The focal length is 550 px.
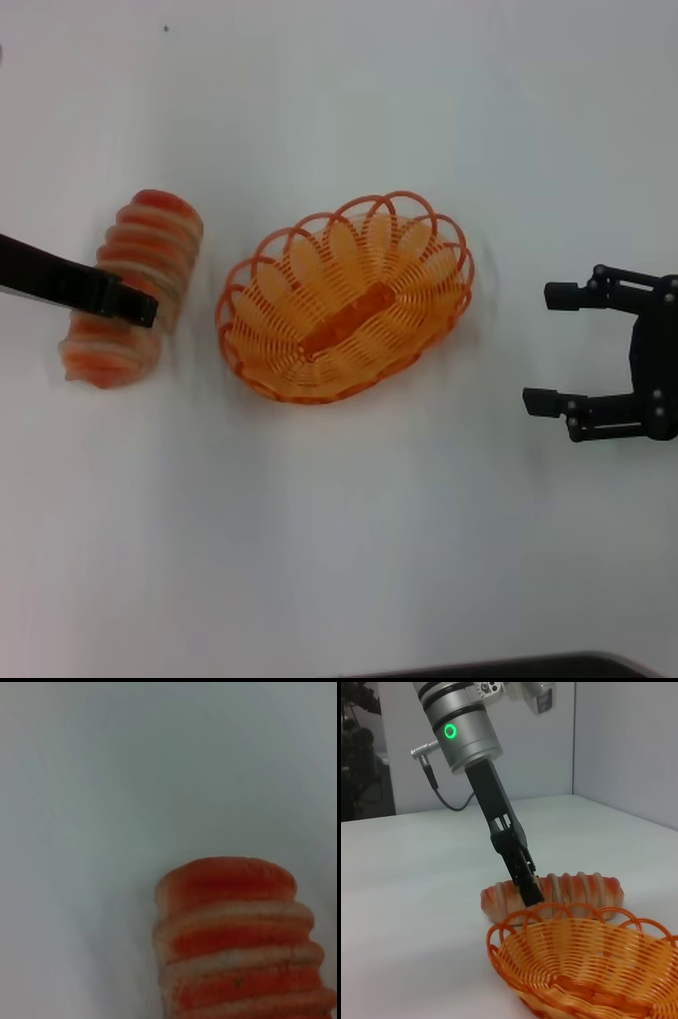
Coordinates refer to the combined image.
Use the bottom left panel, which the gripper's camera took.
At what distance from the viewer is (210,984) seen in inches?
7.00

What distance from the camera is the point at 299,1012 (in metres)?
0.178

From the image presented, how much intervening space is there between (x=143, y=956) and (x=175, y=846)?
0.049 meters

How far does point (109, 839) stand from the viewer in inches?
8.73

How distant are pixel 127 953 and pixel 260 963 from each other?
0.172 feet

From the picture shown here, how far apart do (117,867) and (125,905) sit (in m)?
0.016

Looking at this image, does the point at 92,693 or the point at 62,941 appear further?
the point at 92,693

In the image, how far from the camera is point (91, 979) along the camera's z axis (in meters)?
0.199

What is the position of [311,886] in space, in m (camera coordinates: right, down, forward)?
(0.061, 0.015, 0.244)

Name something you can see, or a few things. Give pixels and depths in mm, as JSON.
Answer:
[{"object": "bread", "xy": [238, 956], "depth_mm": 178}, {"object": "white table", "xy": [18, 823], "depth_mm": 212}]

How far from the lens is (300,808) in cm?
25.8

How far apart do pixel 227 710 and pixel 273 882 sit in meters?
0.106

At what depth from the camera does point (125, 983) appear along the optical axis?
20.2 centimetres

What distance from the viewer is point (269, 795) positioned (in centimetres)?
25.5

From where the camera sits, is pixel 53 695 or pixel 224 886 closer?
pixel 224 886

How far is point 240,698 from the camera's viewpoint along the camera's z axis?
27.2cm

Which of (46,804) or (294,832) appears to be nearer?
(46,804)

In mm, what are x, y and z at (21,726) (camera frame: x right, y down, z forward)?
(-62, -52, 228)
